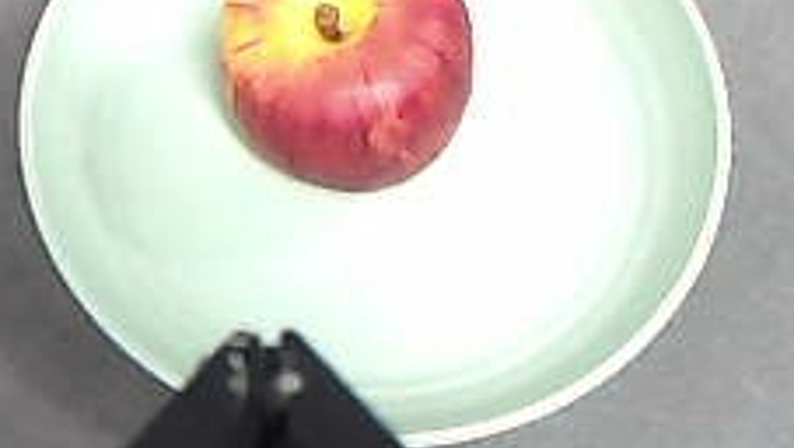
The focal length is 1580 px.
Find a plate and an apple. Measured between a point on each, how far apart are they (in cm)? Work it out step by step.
Plate: pixel (473, 292), depth ≈ 44.2 cm
Apple: pixel (344, 19), depth ≈ 41.7 cm
Offset across the image ≈ 8.4 cm
Depth offset = 44.2 − 41.7 = 2.5 cm
Distance = √(offset across the image² + depth offset²) = √(8.4² + 2.5²) = 8.8 cm
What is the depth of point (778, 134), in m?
0.470
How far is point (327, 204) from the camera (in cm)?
45.9
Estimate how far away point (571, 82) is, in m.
0.473
